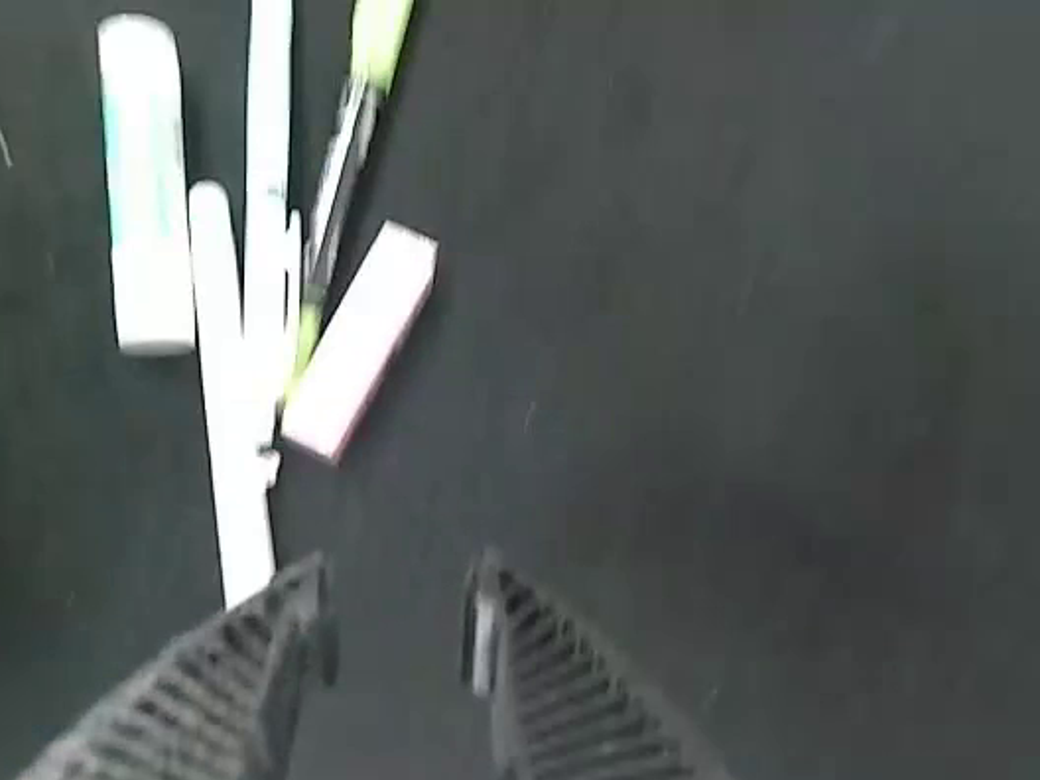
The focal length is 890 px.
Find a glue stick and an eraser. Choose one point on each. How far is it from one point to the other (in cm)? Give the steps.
Glue stick: pixel (144, 188), depth ≈ 24.1 cm
Eraser: pixel (355, 341), depth ≈ 24.6 cm
Gap across the image ≈ 7.0 cm
Depth gap = 24.6 − 24.1 = 0.5 cm
Straight-line distance = √(gap across the image² + depth gap²) = √(7.0² + 0.5²) = 7.0 cm
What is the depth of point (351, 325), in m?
0.25
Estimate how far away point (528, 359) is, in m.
0.26
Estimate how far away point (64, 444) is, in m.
0.25
